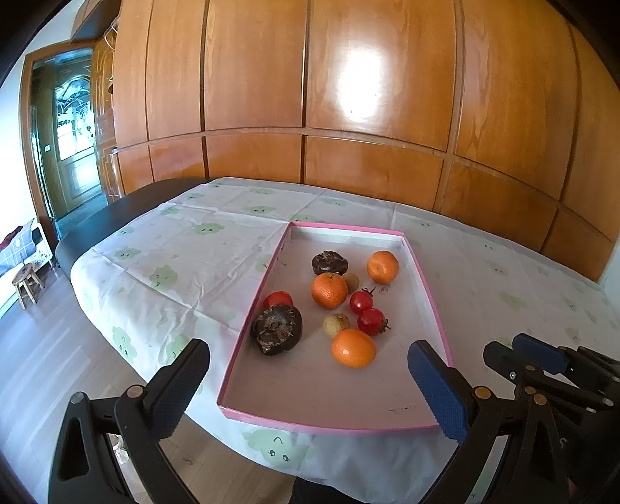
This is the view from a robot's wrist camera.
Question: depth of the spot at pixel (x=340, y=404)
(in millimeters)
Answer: Approximately 174 millimeters

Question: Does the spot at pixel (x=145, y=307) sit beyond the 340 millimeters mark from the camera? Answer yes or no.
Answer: No

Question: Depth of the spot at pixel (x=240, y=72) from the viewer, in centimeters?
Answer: Approximately 50.6 centimeters

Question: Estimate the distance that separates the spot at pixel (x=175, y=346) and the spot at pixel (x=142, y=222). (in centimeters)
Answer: Approximately 39.8 centimeters

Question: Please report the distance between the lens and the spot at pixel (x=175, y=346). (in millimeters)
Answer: Approximately 214 millimeters

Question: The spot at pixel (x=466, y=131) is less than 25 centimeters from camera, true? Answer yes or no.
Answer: No

